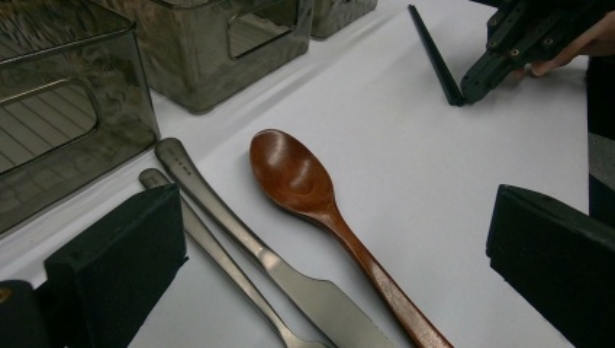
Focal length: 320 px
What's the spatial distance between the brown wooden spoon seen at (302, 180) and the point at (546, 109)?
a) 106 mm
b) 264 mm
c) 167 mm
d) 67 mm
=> b)
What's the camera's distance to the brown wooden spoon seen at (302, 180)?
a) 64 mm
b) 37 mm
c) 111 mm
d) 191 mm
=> d)
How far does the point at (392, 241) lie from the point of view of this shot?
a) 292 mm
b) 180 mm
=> b)
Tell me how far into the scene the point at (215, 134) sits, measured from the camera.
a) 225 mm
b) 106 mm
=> a)
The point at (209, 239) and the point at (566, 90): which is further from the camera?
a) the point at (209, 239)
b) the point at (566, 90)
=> b)
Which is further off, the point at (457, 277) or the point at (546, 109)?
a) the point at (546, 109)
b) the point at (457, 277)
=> a)
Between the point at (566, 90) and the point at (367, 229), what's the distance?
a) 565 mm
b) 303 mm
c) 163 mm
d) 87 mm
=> b)
